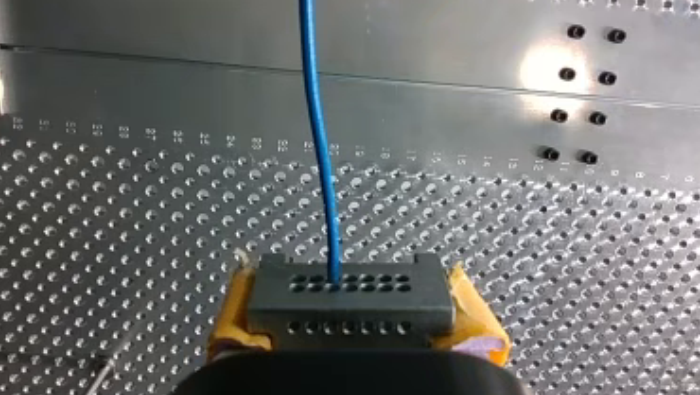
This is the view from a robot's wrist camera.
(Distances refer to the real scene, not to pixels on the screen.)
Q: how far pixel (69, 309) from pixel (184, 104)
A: About 0.204 metres.
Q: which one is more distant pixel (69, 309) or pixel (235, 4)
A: Pixel (69, 309).
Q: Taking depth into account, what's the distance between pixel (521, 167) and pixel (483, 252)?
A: About 0.076 metres.
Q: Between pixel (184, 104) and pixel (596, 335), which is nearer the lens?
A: Pixel (184, 104).
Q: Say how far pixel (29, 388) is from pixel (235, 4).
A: About 0.377 metres.
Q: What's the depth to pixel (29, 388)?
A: About 0.497 metres.
